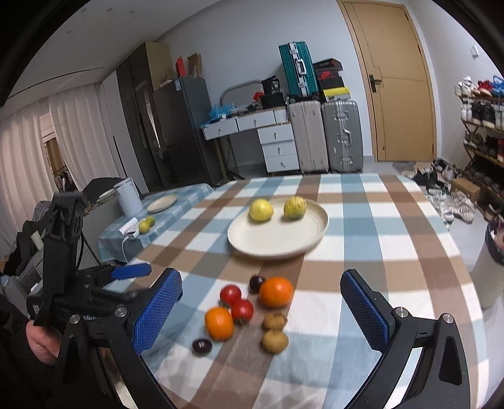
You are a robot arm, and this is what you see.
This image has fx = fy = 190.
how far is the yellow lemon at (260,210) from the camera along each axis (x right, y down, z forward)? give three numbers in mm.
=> -2, -14, 412
